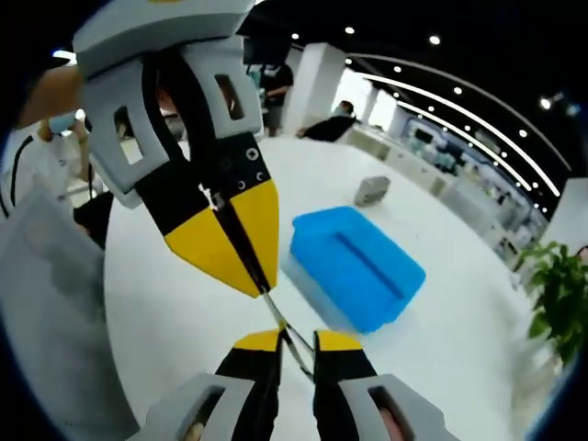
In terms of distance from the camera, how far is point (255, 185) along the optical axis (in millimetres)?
75

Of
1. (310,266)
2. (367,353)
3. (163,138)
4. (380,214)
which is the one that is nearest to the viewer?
(163,138)

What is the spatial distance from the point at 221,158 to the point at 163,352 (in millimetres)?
181

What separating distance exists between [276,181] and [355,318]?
34.1cm

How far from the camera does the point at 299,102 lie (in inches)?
126.78

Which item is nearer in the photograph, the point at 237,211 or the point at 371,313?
the point at 237,211

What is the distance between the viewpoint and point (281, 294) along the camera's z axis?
216mm

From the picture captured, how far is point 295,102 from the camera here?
129.39 inches

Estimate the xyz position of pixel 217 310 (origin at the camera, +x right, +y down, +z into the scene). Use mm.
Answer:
(-84, 82, 179)

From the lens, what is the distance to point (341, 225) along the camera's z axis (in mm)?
319

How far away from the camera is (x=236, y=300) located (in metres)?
0.20

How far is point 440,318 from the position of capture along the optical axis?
0.759 feet

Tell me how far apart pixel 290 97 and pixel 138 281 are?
4231 millimetres

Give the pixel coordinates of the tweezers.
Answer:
(277, 317)

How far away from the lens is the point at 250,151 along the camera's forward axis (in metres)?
0.07

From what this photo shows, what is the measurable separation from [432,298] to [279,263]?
0.884ft

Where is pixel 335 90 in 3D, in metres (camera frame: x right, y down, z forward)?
(0.818, -2.999, 3.242)

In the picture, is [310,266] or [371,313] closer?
[371,313]
